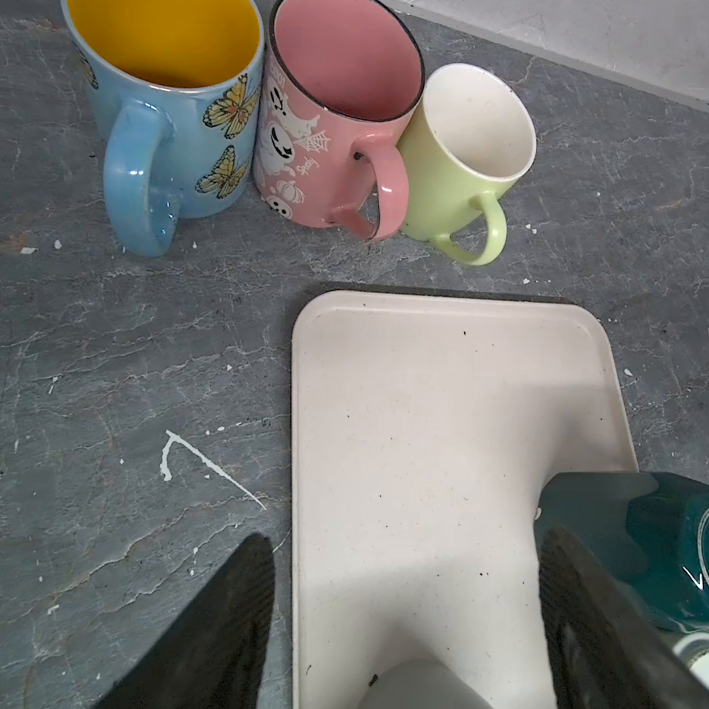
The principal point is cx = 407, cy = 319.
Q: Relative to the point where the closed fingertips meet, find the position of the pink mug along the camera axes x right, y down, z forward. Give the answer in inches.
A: [-1.7, -7.5, 8.0]
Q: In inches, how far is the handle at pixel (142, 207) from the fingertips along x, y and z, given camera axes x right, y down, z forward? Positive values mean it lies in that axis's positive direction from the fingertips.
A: [-4.9, -3.7, 4.5]
